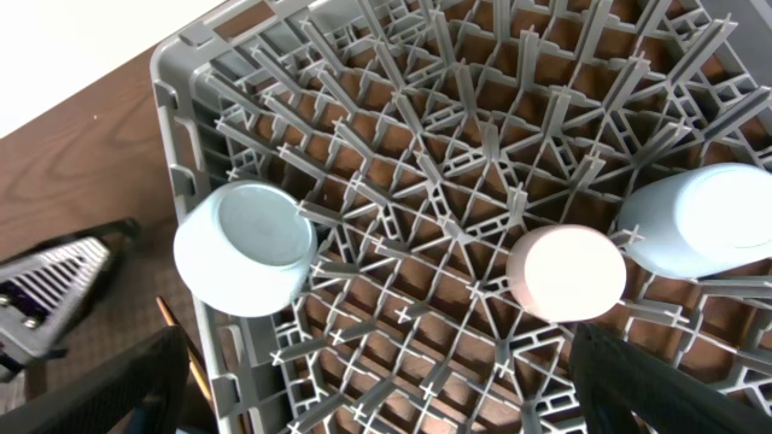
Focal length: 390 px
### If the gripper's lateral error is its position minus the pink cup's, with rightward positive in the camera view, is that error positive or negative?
Negative

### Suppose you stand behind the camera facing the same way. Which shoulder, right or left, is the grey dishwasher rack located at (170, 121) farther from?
Right

